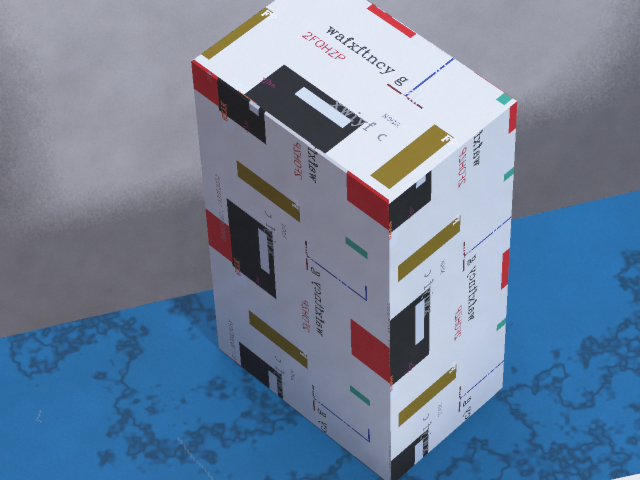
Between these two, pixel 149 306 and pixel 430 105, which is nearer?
pixel 430 105

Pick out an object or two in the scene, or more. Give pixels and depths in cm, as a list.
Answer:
- box (357, 222): 81.3 cm

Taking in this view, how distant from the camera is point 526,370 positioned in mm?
949

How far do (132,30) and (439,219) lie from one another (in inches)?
17.32

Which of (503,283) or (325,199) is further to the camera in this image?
(503,283)

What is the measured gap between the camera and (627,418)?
0.933 meters

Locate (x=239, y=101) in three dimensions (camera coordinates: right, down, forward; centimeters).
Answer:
(-2.7, -4.7, 82.4)

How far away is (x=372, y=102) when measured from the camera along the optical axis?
0.817 m

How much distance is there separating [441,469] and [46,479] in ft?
0.489

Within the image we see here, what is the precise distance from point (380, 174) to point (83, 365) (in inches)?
8.15

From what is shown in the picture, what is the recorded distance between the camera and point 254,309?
0.913 metres

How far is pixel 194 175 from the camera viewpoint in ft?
4.348

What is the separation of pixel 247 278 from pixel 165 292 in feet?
1.629

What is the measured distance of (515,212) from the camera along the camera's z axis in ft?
4.678

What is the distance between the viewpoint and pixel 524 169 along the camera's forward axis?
4.588 ft

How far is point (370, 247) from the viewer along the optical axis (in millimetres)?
817

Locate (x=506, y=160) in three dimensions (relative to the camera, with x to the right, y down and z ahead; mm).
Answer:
(64, -27, 836)

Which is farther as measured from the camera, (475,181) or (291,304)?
(291,304)
